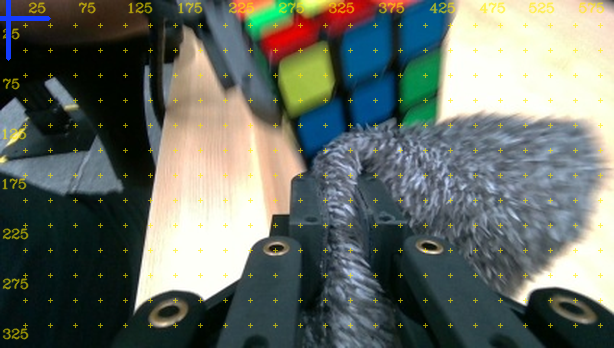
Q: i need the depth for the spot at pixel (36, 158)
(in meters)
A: approximately 1.179 m
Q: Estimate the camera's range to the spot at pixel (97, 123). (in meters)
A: approximately 0.420 m
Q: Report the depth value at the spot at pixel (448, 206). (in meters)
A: approximately 0.085 m
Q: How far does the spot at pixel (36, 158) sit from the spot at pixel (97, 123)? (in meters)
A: approximately 1.057 m
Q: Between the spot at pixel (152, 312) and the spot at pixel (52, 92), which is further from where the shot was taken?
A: the spot at pixel (52, 92)
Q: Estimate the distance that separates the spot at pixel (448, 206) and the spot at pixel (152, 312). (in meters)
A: approximately 0.074 m
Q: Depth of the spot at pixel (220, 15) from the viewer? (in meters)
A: approximately 0.096 m
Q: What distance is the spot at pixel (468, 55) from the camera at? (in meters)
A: approximately 0.354 m
